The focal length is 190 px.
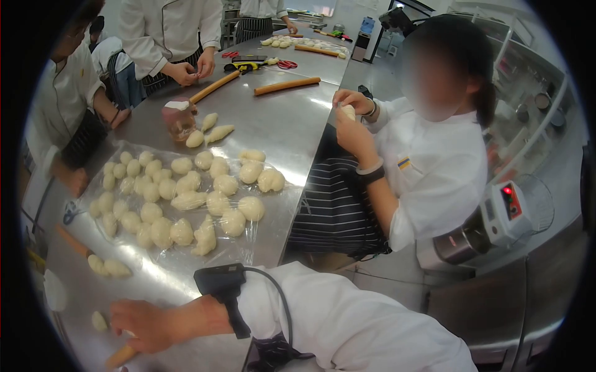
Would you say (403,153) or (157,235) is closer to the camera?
(157,235)

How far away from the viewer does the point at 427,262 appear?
99.6cm

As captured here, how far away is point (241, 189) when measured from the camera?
37.6 centimetres

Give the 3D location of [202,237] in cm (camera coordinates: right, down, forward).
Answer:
(-18.2, 8.6, 29.1)

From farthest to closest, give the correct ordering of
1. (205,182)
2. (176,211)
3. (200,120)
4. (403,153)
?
(200,120) → (403,153) → (205,182) → (176,211)

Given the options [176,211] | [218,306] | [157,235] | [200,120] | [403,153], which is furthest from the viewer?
[200,120]

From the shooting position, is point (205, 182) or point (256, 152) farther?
point (256, 152)

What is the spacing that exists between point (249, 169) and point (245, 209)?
8.9cm

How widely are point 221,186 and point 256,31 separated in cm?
152.8

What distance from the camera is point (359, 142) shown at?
0.40m

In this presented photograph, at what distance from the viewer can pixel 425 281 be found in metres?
1.06

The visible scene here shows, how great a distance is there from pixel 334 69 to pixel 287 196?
0.81m

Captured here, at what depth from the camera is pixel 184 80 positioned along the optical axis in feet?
1.77

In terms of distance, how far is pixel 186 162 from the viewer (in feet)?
1.21

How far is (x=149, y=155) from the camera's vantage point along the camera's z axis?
1.203 feet

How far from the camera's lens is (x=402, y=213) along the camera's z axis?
0.39m

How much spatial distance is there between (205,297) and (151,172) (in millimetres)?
321

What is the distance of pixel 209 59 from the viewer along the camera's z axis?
1.853 ft

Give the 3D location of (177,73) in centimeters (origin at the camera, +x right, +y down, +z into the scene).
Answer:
(-49.0, -44.3, 50.3)

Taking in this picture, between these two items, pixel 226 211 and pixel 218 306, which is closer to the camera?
pixel 218 306

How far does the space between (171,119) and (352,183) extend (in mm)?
490

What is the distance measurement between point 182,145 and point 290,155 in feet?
0.99

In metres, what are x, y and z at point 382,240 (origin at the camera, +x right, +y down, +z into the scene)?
(0.250, 0.169, 0.567)
